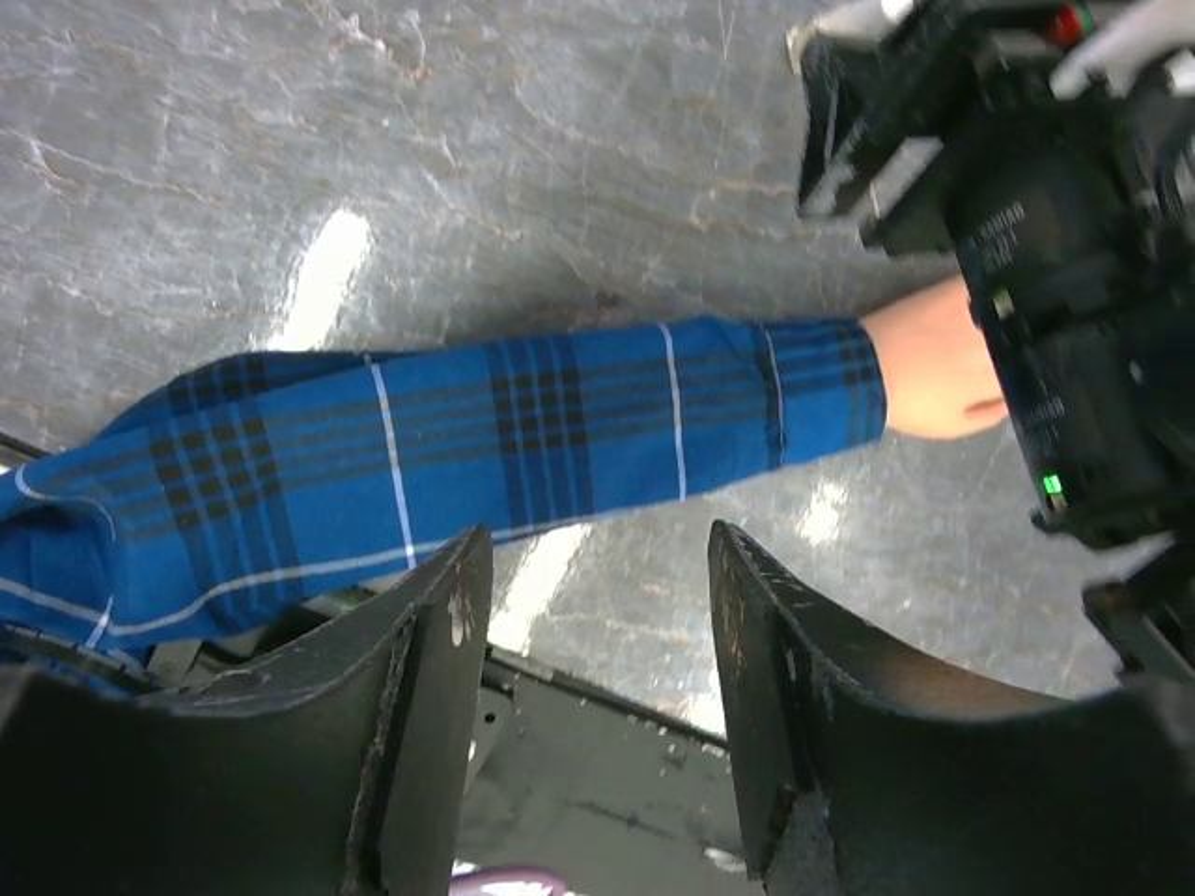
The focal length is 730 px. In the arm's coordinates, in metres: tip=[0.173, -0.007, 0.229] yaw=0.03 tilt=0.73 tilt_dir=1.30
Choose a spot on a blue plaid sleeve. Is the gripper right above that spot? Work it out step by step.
Blue plaid sleeve: at (506, 420)
Where the gripper would land: (504, 420)
Gap right in the image: about 0.001 m
Gap up in the image: about 0.000 m
Image right, in the arm's axes = (cos(yaw), sin(yaw)) = (cos(0.03), sin(0.03)) = (1.000, 0.030)
Image up, in the arm's axes = (-sin(yaw), cos(yaw)) = (-0.030, 1.000)
Move = gap right * image right + gap up * image up = 0.001 * (1.000, 0.030) + 0.000 * (-0.030, 1.000) = (0.001, 0.000) m
Target = tip + move = (0.173, -0.007) + (0.001, 0.000) = (0.174, -0.007) m
Distance to move = sqrt(0.001^2 + 0.000^2) = 0.001 m
Lined up (within 0.02 m)? 0.001 < 0.02, so yes
